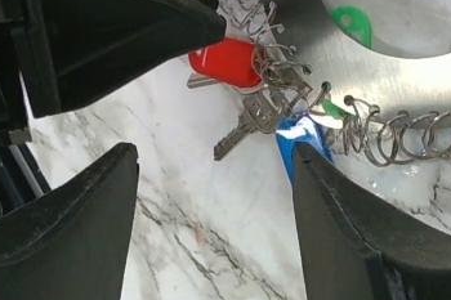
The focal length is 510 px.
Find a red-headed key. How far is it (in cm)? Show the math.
Position in the image: (224, 62)
Edges: (221, 81), (230, 39)
Span in the image = sqrt((230 - 221)^2 + (81 - 39)^2) = 43 px
Physical span: about 2.1 cm
Depth = focal length * physical span / span in the image = 510 * 2.1 / 43 = 24.9 cm
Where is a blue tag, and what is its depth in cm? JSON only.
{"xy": [294, 130], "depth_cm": 23.3}
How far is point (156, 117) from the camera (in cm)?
29.1
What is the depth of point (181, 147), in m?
0.282
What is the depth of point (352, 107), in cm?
22.0
